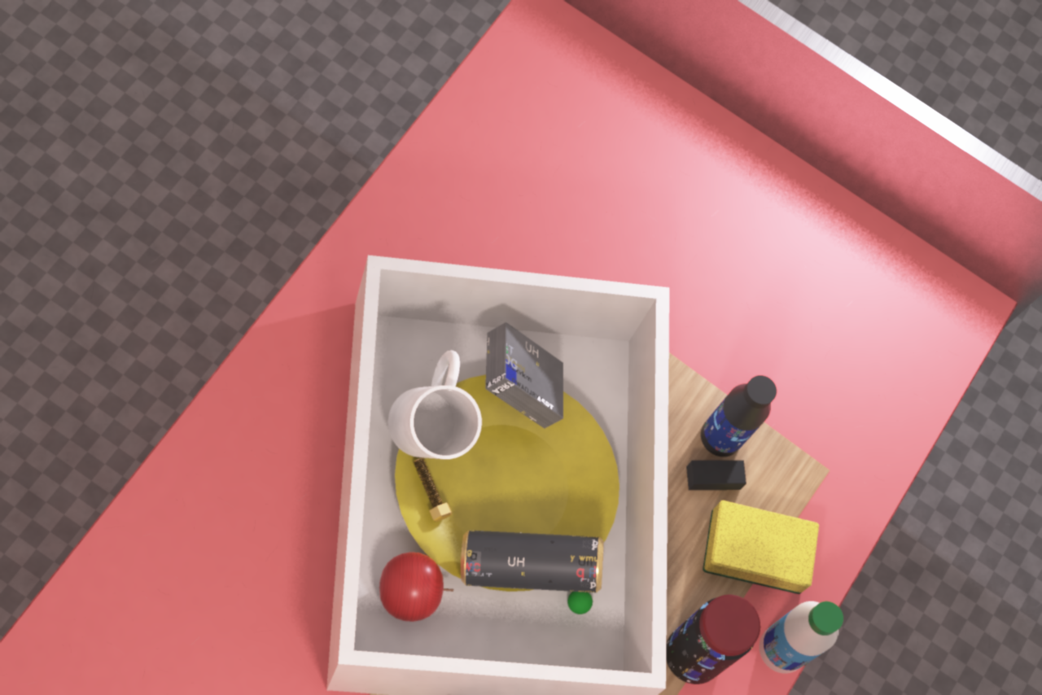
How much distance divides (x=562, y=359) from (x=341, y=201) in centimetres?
85.5

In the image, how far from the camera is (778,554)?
6.283 feet

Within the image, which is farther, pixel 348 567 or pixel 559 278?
pixel 559 278

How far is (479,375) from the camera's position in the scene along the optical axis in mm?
1961

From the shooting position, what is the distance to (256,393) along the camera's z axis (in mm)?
1915

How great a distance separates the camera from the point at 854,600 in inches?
105.29

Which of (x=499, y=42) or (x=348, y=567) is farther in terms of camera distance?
(x=499, y=42)

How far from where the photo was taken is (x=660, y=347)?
73.99 inches

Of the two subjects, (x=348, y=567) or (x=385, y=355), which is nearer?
(x=348, y=567)

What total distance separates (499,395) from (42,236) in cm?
103.1

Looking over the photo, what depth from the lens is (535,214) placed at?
6.704ft

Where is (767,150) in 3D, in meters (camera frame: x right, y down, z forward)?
(0.272, -0.218, 2.124)

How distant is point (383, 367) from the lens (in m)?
1.95

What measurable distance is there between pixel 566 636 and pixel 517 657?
54 millimetres

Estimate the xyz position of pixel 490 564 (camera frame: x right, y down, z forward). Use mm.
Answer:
(-29, 205, 1814)

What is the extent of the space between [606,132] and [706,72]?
0.13 meters

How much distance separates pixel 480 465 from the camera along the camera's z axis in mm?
1922
